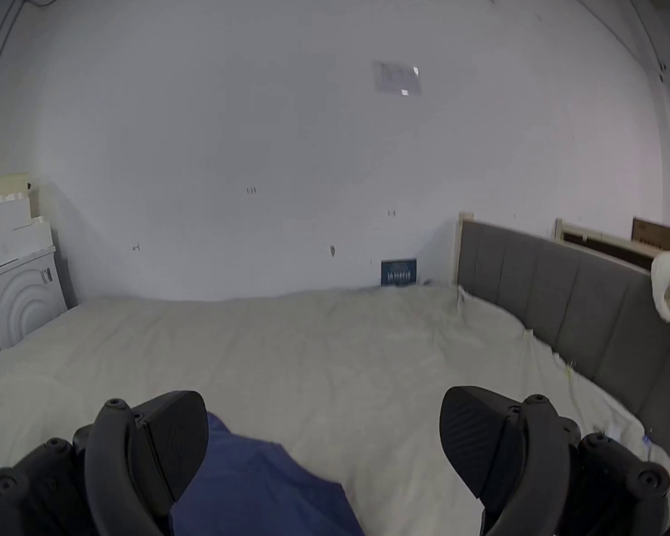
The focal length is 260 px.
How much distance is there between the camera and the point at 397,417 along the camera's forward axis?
1.462ft

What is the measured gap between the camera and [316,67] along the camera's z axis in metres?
0.911

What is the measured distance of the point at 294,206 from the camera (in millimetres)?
1076

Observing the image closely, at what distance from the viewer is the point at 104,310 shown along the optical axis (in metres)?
0.889

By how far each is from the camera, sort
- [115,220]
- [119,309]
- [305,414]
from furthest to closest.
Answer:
[115,220] > [119,309] > [305,414]

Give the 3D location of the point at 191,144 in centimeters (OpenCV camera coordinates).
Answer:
(-63.5, -55.4, 94.6)

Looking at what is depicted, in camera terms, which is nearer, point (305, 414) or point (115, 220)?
point (305, 414)

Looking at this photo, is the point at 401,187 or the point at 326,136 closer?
the point at 326,136

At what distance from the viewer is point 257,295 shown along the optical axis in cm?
115.7

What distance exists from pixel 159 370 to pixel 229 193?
0.764 m

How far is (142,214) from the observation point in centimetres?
99.8

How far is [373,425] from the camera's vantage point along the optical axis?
0.432 m

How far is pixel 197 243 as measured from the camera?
1.068 metres

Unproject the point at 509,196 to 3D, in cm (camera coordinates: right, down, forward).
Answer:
(94.7, -38.7, 115.6)

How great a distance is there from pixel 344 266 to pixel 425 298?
0.391 meters

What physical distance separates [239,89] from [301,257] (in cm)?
81.9

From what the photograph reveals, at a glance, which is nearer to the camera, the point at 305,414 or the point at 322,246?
the point at 305,414

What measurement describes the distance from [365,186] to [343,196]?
10.8cm

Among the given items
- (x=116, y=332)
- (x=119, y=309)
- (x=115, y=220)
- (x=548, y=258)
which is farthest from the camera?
(x=115, y=220)

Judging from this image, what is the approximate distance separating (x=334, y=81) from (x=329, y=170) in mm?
418

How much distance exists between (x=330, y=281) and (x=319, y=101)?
0.812m

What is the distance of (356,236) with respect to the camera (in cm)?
114.0

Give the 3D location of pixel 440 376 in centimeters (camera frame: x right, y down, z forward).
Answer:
(25.2, 25.7, 54.5)
